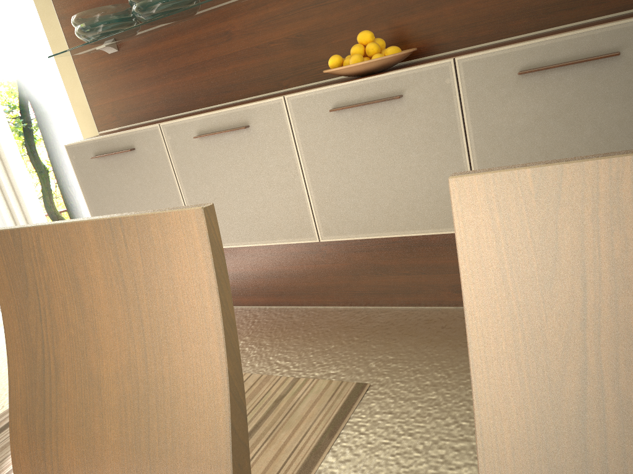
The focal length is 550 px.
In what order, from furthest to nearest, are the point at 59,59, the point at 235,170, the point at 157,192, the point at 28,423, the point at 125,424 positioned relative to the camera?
the point at 59,59 → the point at 157,192 → the point at 235,170 → the point at 28,423 → the point at 125,424

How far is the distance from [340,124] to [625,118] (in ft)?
2.85

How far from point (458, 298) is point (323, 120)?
0.98 m

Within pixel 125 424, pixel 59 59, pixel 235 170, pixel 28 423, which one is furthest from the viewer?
pixel 59 59

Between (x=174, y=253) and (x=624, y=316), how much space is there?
0.38 metres

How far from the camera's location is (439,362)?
200cm

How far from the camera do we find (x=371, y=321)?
2.42 metres

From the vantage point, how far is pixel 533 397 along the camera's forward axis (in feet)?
1.28

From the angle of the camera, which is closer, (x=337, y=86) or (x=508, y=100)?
(x=508, y=100)

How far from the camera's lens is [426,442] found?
1620 millimetres

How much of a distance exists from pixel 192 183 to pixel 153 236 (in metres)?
1.82

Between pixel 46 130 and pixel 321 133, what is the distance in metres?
2.17

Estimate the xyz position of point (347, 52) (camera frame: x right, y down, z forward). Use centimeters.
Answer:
(12, -73, 216)

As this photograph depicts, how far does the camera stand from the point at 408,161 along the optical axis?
1.85m

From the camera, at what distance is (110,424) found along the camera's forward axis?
1.96 feet

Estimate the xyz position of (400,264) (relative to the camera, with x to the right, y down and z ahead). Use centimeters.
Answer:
(37, 12, 241)

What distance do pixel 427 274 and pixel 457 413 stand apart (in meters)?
0.76

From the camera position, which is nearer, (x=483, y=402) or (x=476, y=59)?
(x=483, y=402)

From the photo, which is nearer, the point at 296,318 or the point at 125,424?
the point at 125,424

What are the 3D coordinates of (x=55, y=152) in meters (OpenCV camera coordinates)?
(-1.61, -0.52, 3.37)

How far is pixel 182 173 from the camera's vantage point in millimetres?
2314

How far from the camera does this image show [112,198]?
2.56m

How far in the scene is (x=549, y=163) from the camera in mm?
363
